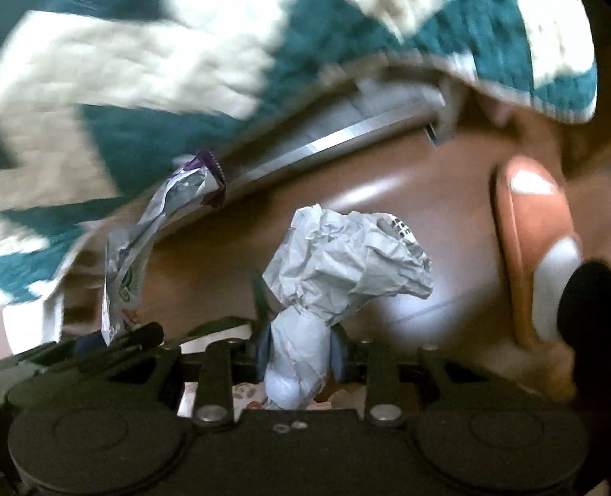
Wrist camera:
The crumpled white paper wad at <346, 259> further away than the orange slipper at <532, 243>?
No.
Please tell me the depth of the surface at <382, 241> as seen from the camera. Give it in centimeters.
The camera is 11.7 cm from the surface at <382, 241>.
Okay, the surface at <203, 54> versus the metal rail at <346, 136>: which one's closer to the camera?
The closer one is the surface at <203, 54>.
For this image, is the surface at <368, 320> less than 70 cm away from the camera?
Yes.
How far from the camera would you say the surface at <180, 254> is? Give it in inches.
Around 18.3 in.
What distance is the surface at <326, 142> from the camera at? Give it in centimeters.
I'd estimate 31.4 cm.
